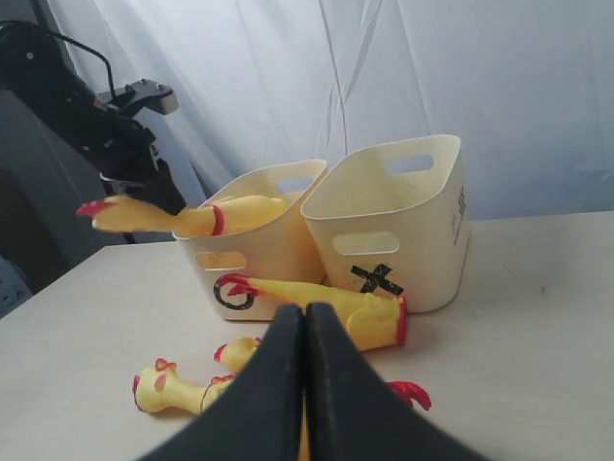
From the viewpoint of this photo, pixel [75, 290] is 964 millimeters away.
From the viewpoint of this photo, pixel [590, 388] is 415 millimeters away.
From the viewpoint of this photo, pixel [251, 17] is 874 millimeters away.
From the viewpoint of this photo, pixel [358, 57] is 815 millimeters away.
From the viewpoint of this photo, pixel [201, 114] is 1059 millimeters away.
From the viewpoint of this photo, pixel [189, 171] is 1290 millimeters away.
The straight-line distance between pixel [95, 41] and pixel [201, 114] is 324 millimeters.
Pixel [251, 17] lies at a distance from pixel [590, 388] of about 777 millimeters.
